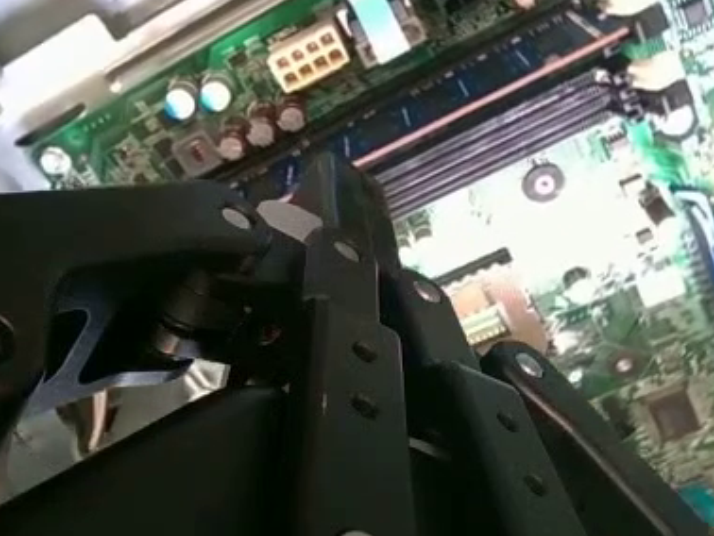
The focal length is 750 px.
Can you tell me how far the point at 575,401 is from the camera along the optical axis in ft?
0.38

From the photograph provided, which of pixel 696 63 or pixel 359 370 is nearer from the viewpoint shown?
pixel 359 370

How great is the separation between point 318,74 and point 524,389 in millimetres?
101

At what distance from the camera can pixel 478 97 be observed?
0.543ft

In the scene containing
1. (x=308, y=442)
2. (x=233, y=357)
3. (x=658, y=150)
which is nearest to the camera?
(x=308, y=442)

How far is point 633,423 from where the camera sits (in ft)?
0.87

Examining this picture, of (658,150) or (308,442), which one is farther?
(658,150)

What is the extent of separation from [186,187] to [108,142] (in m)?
0.10

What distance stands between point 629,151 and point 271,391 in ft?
0.51

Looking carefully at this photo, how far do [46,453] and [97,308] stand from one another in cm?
19.0

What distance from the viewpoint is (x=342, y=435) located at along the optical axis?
0.252 feet

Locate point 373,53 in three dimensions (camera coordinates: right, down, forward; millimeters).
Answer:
(4, -54, 185)

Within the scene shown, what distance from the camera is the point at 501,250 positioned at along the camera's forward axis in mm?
225

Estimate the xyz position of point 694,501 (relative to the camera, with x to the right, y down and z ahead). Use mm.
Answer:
(120, 83, 279)

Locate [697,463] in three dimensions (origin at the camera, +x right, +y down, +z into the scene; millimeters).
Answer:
(121, 69, 276)

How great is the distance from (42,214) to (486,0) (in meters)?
0.14

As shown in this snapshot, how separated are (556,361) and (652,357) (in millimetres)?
31

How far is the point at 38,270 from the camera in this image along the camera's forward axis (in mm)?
80

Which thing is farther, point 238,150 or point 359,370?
point 238,150

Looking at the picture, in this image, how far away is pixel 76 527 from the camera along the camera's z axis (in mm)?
61

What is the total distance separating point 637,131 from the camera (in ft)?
0.68

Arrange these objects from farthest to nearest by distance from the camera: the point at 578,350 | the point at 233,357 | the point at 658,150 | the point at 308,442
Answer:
the point at 578,350
the point at 658,150
the point at 233,357
the point at 308,442

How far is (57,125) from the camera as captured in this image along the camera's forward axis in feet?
0.67
